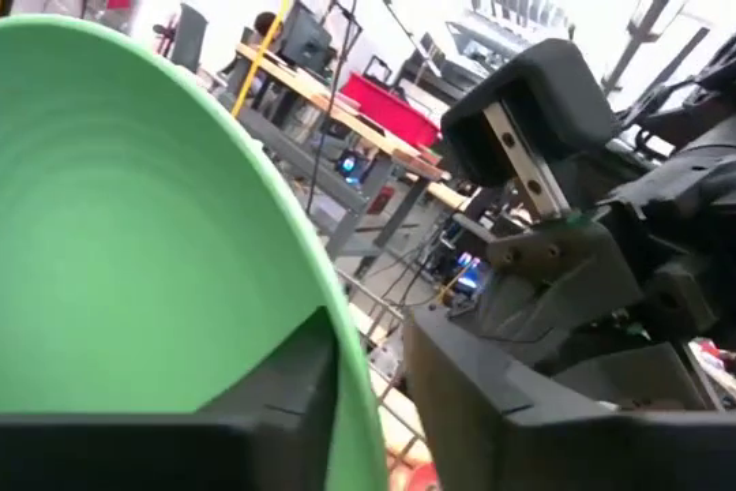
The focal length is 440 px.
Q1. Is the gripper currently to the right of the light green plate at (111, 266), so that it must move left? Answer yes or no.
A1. Yes

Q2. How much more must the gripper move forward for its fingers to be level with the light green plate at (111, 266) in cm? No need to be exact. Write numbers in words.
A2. Five centimetres

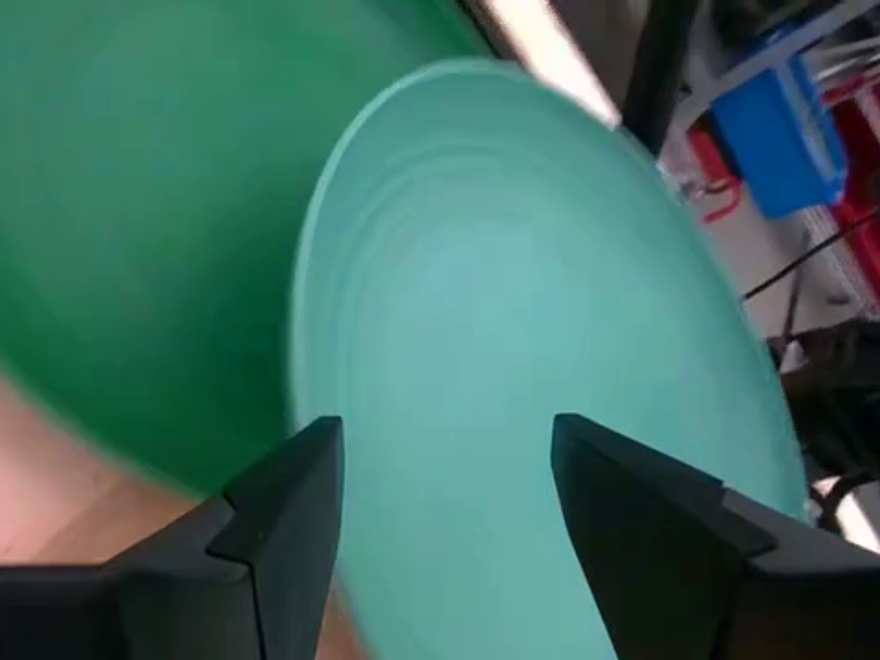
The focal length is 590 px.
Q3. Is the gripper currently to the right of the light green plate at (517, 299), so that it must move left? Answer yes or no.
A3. No

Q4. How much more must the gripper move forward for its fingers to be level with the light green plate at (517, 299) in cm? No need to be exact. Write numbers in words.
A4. Nine centimetres

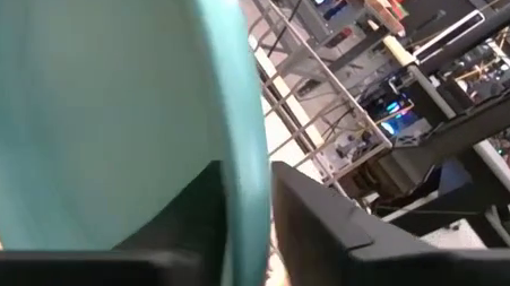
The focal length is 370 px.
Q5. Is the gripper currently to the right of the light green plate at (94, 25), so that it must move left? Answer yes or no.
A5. Yes

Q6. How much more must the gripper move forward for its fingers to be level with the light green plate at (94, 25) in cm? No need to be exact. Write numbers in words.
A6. Four centimetres

